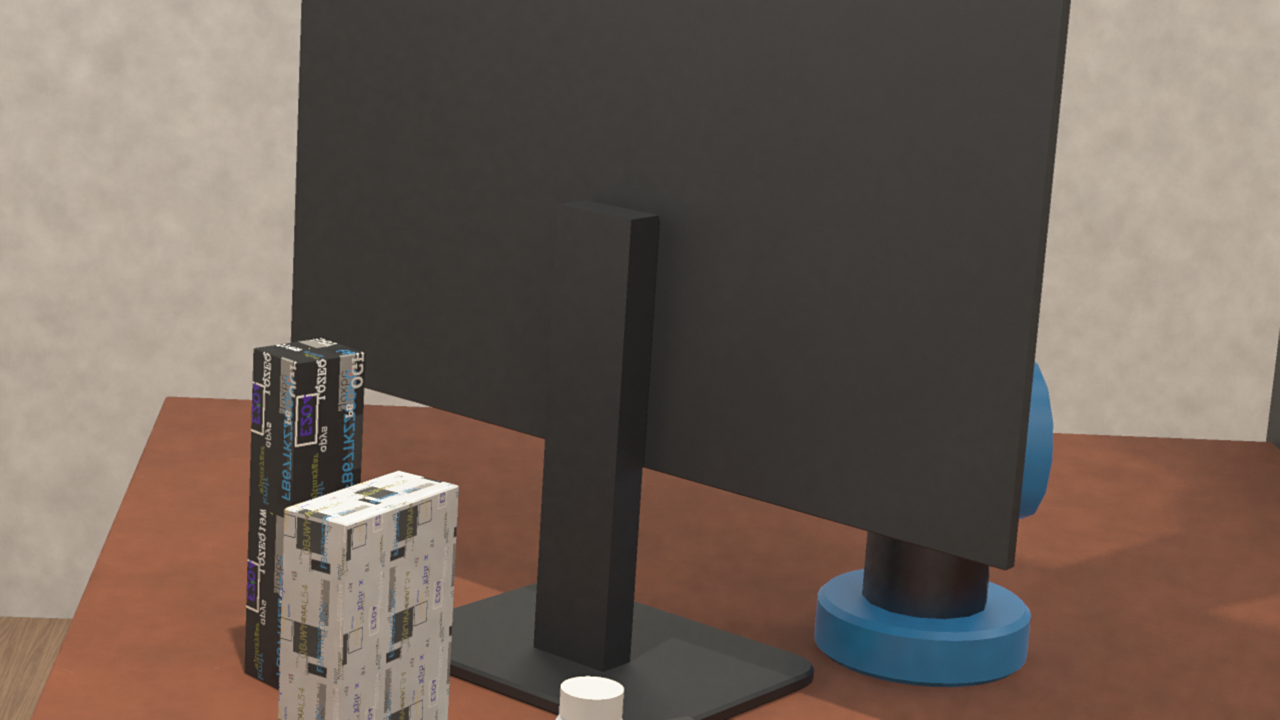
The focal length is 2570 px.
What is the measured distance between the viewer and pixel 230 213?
3589mm

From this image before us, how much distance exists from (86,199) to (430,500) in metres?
2.413

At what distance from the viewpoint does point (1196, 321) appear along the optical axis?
373.6 centimetres

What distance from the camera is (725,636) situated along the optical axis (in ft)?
5.189

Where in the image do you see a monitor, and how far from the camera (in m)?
(689,280), 1.458 m

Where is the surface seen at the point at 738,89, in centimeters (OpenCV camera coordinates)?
(5.4, -14.9, 141.7)

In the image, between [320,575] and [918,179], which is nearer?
[320,575]

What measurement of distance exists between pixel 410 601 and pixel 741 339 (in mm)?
275

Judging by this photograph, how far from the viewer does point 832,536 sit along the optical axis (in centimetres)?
183.4

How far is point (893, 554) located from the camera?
5.122ft

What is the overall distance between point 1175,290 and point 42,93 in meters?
1.631

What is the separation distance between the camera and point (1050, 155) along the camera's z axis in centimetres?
130.1

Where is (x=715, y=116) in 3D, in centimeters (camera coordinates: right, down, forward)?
(4.2, -13.6, 143.0)

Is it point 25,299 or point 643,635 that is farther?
point 25,299

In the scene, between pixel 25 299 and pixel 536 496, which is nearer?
pixel 536 496

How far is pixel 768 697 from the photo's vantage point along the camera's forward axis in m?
1.498

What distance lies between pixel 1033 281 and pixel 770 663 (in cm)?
33.9

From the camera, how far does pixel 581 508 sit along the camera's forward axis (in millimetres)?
1500
